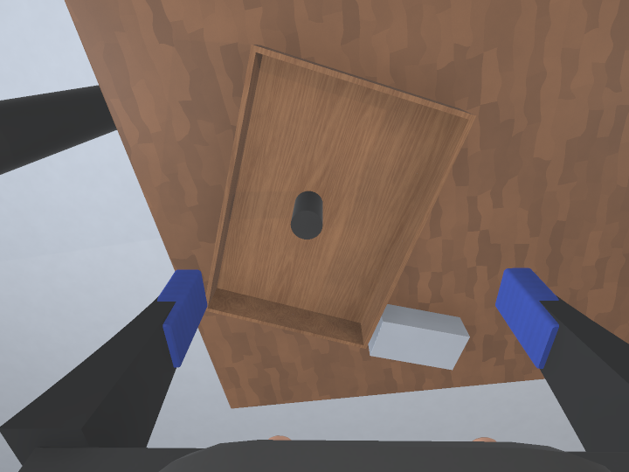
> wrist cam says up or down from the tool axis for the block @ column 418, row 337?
down
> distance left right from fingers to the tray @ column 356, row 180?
24 millimetres to the right
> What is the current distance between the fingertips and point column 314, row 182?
about 236 millimetres
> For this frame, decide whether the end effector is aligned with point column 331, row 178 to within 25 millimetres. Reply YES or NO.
NO
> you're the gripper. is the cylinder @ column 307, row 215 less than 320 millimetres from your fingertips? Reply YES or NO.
YES
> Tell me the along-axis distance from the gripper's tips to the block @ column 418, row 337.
about 199 millimetres
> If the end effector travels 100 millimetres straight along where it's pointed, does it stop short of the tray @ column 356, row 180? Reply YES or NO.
YES
